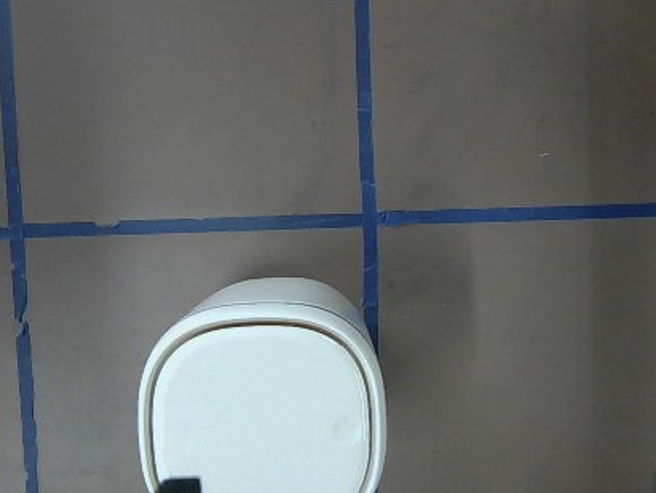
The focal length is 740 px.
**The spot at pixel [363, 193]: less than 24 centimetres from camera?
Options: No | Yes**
No

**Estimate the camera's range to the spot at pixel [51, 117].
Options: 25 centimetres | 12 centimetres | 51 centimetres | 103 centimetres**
51 centimetres

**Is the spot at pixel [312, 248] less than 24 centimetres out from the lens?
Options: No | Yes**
No

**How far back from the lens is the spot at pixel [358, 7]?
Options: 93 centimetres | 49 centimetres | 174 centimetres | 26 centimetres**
49 centimetres

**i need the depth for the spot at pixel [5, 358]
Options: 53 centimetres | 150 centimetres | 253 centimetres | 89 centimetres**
53 centimetres

